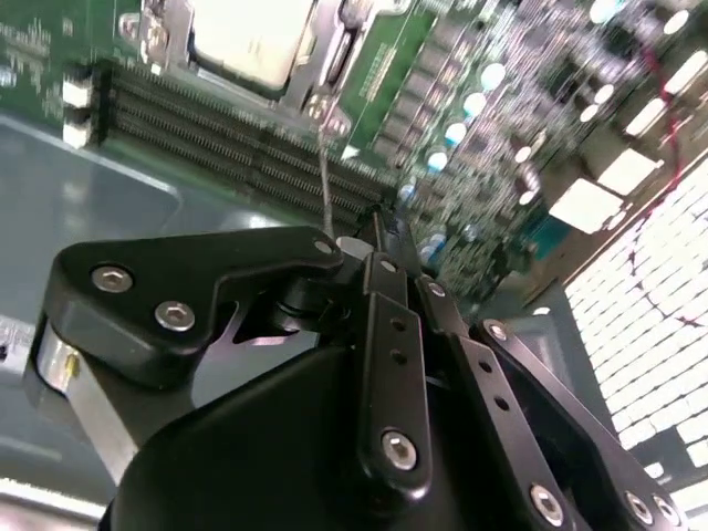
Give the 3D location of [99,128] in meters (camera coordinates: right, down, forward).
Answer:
(-0.117, -0.062, 0.201)

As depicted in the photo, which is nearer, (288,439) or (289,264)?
(288,439)

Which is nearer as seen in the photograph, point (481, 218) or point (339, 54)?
point (339, 54)

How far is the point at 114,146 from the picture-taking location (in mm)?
214

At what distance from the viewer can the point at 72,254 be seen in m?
0.074

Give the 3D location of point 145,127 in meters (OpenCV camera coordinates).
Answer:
(-0.098, -0.063, 0.206)

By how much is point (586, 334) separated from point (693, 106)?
9.3cm

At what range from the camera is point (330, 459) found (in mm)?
67

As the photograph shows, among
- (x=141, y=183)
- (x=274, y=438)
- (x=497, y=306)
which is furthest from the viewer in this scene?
(x=497, y=306)

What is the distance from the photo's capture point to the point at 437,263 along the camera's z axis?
0.795ft

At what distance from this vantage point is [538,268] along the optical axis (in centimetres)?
21.6

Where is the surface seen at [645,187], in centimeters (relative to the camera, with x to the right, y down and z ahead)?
(11.4, -2.9, 16.9)

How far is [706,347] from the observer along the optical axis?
126 millimetres

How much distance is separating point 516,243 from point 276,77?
0.142 meters

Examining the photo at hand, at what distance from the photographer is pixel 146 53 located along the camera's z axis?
0.595 feet

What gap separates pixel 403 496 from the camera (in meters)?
0.060

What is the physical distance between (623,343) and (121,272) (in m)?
0.159

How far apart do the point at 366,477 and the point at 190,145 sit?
0.190 m

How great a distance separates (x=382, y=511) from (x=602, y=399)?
12.5 centimetres

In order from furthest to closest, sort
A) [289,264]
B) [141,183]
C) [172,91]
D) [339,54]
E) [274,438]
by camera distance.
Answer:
1. [141,183]
2. [172,91]
3. [339,54]
4. [289,264]
5. [274,438]

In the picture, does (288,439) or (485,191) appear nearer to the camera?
(288,439)

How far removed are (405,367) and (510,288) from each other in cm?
14.8

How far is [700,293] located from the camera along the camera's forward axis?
13.4 cm
